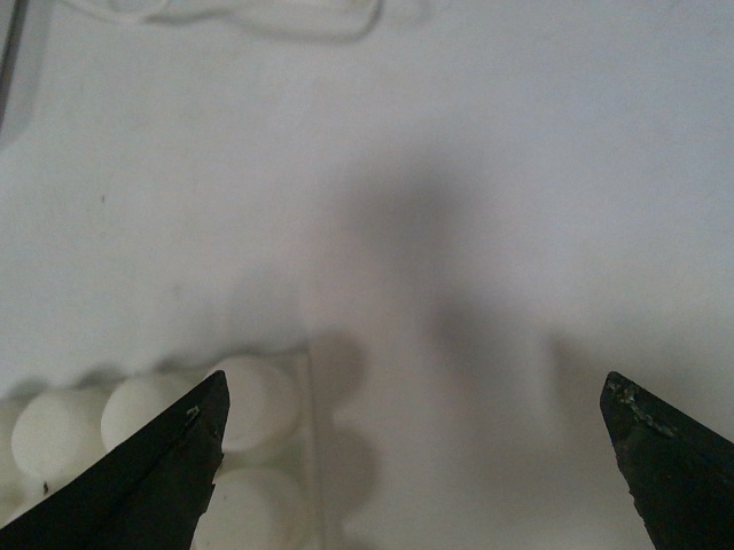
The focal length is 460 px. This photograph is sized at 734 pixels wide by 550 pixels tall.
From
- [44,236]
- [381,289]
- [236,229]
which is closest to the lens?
[381,289]

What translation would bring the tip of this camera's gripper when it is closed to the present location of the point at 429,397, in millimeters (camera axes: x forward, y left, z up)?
(34, -10, -12)

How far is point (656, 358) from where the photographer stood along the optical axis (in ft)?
0.407

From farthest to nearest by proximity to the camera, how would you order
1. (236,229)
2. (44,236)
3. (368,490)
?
(44,236), (236,229), (368,490)

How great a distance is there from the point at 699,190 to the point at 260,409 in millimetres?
143

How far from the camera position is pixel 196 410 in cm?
8.4

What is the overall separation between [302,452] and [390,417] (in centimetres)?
2.7

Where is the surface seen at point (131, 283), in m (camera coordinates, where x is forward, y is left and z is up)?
(0.172, 0.090, -0.001)

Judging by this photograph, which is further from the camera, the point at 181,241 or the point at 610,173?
the point at 181,241

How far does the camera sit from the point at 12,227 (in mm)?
197

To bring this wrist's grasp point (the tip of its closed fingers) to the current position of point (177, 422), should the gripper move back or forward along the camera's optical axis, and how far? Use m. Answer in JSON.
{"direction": "back", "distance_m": 0.020}

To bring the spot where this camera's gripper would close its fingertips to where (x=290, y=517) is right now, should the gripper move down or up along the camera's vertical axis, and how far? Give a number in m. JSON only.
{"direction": "down", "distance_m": 0.037}

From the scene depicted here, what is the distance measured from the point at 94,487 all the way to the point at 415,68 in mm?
170

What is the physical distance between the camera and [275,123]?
184 millimetres

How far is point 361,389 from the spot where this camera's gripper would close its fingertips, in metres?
0.042

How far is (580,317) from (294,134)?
4.86 inches

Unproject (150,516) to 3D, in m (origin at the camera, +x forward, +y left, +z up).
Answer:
(0.071, 0.034, -0.037)

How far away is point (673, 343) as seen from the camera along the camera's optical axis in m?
0.124

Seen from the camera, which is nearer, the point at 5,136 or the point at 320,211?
the point at 320,211

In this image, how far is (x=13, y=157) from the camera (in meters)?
0.213

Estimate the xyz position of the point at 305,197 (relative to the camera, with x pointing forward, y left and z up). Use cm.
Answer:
(16.8, 2.3, 3.1)

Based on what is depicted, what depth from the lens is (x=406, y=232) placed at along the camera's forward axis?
155mm

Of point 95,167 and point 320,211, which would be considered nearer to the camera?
point 320,211

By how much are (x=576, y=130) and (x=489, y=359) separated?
8.4 cm

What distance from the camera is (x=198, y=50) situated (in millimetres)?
210

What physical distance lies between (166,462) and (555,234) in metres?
0.123

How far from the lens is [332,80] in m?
0.185
